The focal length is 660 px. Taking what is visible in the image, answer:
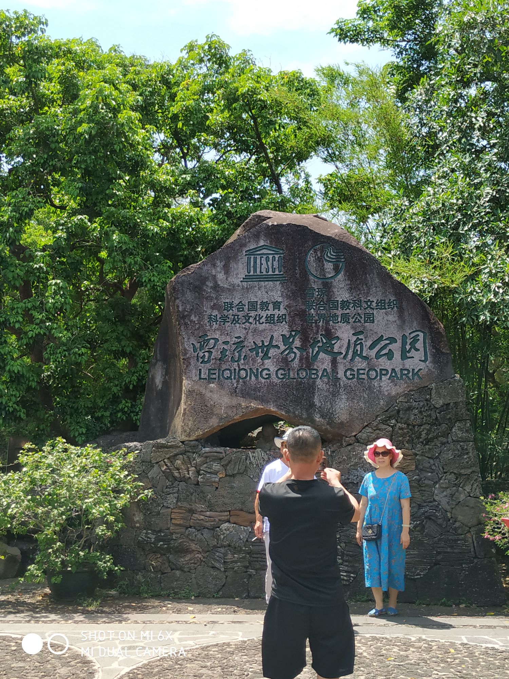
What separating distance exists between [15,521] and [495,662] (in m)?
3.88

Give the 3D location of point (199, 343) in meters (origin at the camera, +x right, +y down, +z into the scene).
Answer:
(-0.55, 0.04, 6.52)

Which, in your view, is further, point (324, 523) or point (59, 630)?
point (59, 630)

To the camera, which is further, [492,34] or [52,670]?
[492,34]

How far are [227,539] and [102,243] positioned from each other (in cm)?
452

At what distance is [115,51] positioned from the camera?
1203 cm

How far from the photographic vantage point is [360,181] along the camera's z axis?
11.1m

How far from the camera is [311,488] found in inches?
110

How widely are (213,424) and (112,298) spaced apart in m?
4.13

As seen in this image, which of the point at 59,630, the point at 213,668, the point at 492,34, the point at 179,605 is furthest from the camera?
the point at 492,34

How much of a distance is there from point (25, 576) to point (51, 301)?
3.71m

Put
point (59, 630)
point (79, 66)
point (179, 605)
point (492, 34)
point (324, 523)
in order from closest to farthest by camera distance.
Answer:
1. point (324, 523)
2. point (59, 630)
3. point (179, 605)
4. point (492, 34)
5. point (79, 66)

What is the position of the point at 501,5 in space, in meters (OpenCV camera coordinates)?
(2.97, -4.01, 7.93)

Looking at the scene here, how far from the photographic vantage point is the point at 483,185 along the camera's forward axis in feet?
25.5

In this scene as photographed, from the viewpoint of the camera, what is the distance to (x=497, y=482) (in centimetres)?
753

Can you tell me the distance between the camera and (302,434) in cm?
284

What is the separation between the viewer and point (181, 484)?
632cm

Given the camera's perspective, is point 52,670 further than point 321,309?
No

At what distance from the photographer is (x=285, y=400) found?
6254 millimetres

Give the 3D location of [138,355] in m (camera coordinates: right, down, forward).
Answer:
(-1.65, 0.24, 9.42)

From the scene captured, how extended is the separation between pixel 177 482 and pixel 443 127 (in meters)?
5.99

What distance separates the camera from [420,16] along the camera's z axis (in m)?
11.7

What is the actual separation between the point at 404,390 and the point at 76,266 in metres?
4.99
